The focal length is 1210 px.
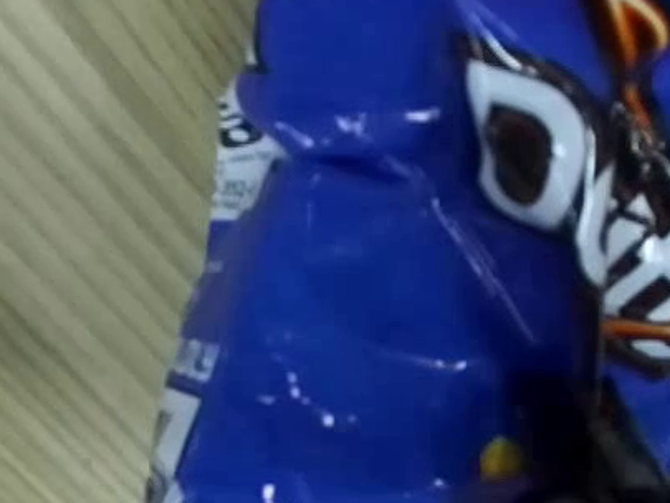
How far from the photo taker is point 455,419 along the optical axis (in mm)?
157

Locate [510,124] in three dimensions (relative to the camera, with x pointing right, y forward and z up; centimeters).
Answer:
(2.1, 14.5, 1.5)

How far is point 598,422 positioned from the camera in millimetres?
147

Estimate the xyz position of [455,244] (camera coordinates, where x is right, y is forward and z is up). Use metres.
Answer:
(0.015, 0.153, 0.001)

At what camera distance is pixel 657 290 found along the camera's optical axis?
0.151 meters

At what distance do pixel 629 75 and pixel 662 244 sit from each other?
0.069ft

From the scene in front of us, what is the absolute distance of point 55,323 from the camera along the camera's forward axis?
0.811 feet

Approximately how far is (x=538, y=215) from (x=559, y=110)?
0.045ft

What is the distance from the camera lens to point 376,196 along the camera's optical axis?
0.153 meters

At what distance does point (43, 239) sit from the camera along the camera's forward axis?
241mm

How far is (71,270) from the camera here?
244mm

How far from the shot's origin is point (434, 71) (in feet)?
0.479

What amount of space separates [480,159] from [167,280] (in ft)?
0.381

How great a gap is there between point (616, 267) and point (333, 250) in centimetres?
3.5

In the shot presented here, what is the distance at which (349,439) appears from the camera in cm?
15.7

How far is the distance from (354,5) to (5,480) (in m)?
0.155

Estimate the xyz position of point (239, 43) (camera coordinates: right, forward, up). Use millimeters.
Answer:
(-19, 238, 40)

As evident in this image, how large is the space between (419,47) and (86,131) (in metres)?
0.107
